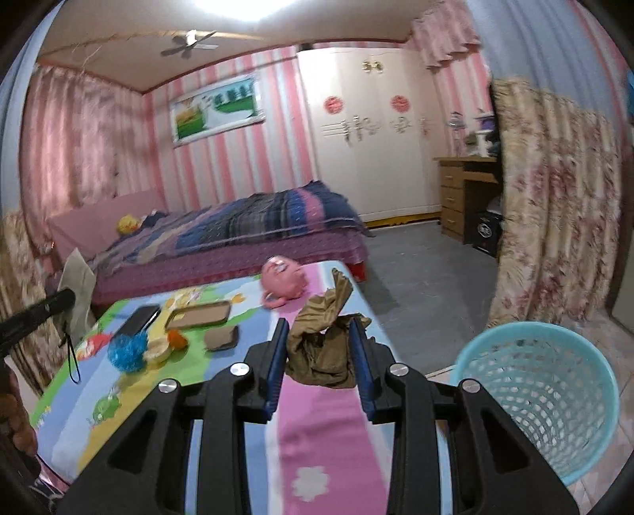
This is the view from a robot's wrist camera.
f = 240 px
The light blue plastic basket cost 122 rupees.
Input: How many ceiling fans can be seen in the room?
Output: One ceiling fan
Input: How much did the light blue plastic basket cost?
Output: The light blue plastic basket cost 122 rupees.
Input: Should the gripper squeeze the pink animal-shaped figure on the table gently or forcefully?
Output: Gently
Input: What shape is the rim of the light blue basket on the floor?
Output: Round
Input: What's the depth of the spot at (197, 69) in this frame?
Output: Along the camera's viewing axis, the spot at (197, 69) is 2.27 m out.
